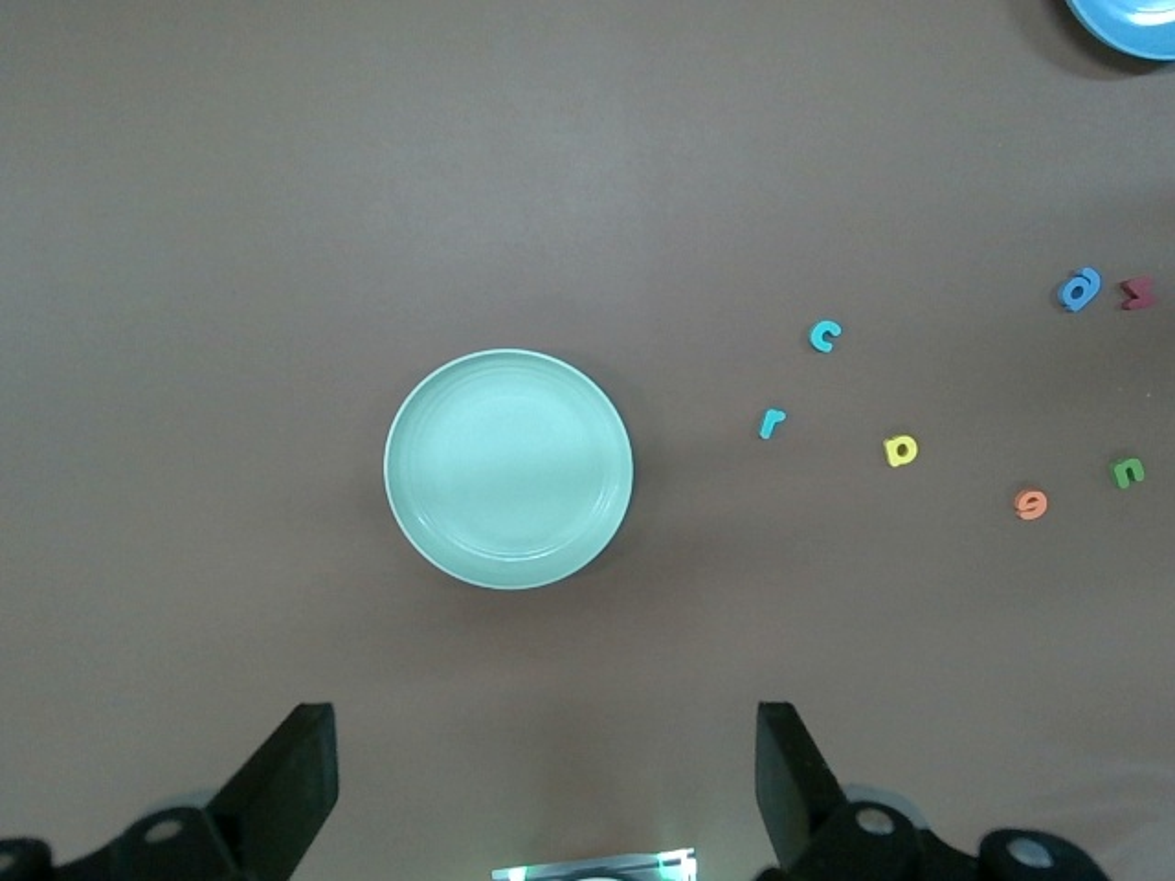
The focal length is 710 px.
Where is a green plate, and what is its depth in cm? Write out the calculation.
Position in the image: (507, 457)
Edges: (384, 468), (632, 468)
Size in the image = 632 - 384 = 248 px
Actual size ≈ 19.8 cm
Depth = focal length × actual size / size in the image = 710 × 19.8 / 248 = 56.7 cm
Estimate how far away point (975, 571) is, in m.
0.63
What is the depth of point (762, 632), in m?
0.63
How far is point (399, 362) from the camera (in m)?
0.57
